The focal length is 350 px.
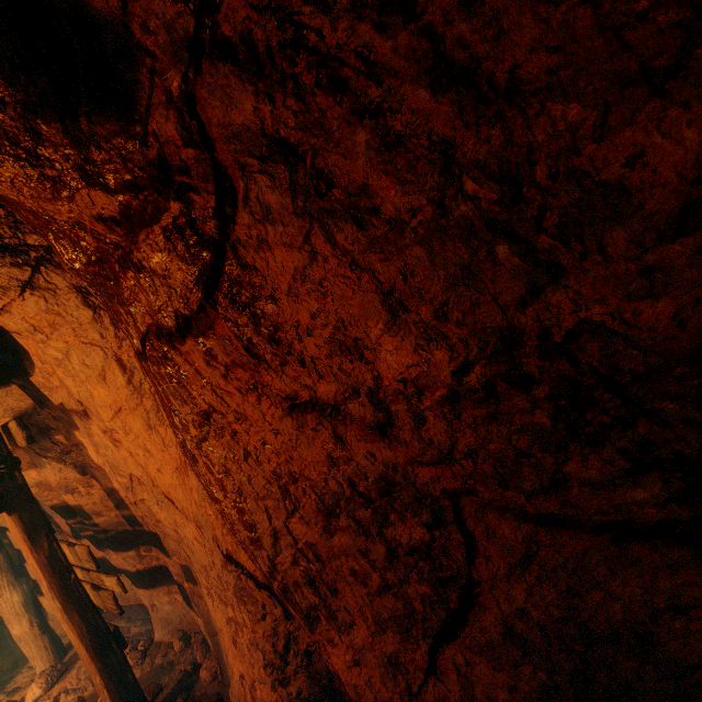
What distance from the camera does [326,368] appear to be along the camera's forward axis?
1.43 meters

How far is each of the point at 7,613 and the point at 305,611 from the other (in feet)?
18.0

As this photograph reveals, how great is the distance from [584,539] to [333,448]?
1040mm

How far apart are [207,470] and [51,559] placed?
246cm

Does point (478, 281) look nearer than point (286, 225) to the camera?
Yes

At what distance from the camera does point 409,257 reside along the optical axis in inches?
42.5

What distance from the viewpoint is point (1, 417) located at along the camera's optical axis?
11.5 ft

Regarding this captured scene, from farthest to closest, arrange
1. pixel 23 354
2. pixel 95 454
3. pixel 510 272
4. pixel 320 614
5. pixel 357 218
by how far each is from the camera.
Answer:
pixel 95 454 > pixel 23 354 > pixel 320 614 > pixel 357 218 > pixel 510 272

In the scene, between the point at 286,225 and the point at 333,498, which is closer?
the point at 286,225

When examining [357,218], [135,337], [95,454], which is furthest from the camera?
[95,454]

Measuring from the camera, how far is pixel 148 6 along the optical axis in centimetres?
121

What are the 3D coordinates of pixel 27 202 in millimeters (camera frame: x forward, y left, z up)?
(1522, 1401, 645)

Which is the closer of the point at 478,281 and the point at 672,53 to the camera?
the point at 672,53

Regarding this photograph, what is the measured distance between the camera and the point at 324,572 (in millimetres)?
1788

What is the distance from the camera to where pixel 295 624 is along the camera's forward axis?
230cm

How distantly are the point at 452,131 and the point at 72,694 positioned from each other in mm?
6944

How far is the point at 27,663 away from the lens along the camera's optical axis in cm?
527

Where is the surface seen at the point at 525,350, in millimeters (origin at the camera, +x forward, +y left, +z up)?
(1056, -526, 2)

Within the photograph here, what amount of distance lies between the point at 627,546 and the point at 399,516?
0.85m

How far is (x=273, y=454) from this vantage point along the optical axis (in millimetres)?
1792

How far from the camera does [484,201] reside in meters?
0.94

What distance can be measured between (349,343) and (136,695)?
4.43 m

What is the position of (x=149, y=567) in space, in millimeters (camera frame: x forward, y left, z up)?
(4383, 2513, -2705)
